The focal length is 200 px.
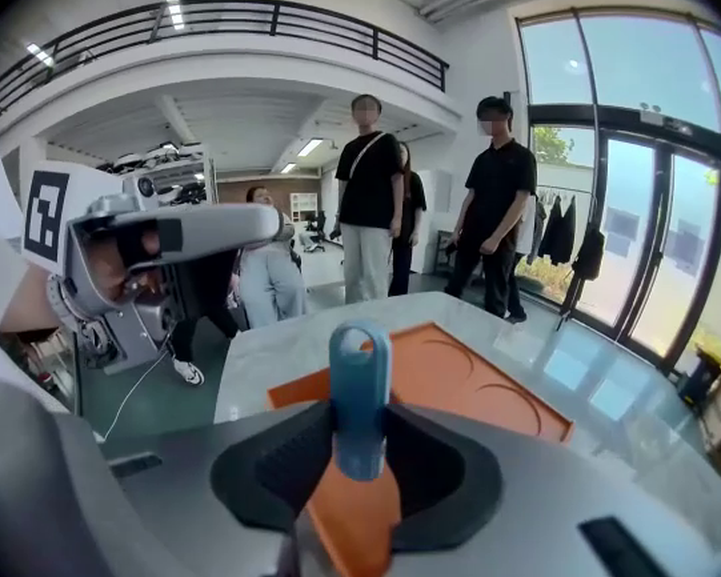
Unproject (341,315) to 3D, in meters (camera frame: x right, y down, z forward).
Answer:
(-0.047, 0.067, 0.500)

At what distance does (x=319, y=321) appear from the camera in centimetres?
46.8

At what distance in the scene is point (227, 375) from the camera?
0.29 m

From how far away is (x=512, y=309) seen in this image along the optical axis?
1831 millimetres

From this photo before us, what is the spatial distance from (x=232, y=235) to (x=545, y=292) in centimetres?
338.6

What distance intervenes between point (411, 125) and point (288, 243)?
10.823 ft

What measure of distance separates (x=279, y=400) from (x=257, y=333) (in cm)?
24.8

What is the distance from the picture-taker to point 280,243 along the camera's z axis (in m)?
1.47

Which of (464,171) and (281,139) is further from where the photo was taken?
(281,139)

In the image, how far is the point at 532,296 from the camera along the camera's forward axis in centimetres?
231.5

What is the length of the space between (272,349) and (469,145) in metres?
3.48

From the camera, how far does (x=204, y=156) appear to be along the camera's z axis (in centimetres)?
138.1

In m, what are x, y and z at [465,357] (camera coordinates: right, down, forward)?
(0.140, 0.090, 0.237)

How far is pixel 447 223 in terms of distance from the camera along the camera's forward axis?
2997 millimetres

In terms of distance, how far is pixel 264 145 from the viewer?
3692mm

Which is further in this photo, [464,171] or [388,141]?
[464,171]

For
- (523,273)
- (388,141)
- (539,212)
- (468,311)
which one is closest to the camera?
(468,311)

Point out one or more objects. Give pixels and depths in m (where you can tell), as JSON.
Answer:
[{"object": "box", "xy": [473, 383], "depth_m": 0.194}, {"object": "knife", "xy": [360, 365]}]
